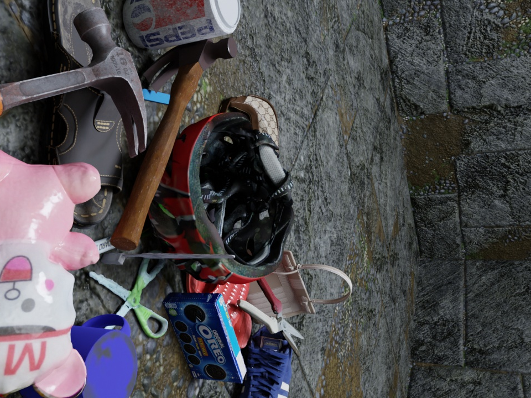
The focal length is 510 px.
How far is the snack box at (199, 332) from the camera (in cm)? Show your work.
Edge pixels: (190, 292), (223, 381)
Actual size across the view ≈ 13.4 cm
Size in pixels = √((223 - 190)² + (381 - 292)²) = 95 px
Distance = focal length · actual size / size in pixels = 510 · 13.4 / 95 = 71.9 cm
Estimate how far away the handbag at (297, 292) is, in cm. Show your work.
Edge pixels: (249, 286), (352, 286)
Actual size across the view ≈ 17.7 cm
Size in pixels = 352 - 249 = 103 px
Distance = focal length · actual size / size in pixels = 510 · 17.7 / 103 = 87.6 cm
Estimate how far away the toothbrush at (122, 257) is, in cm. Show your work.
Edge pixels: (100, 258), (232, 258)
Actual size across the view ≈ 14.2 cm
Size in pixels = 232 - 100 = 132 px
Distance = focal length · actual size / size in pixels = 510 · 14.2 / 132 = 54.9 cm
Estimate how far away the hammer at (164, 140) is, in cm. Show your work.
Edge pixels: (226, 38), (117, 248)
Actual size across the view ≈ 27.4 cm
Size in pixels = √((226 - 117)² + (248 - 38)²) = 237 px
Distance = focal length · actual size / size in pixels = 510 · 27.4 / 237 = 59.0 cm
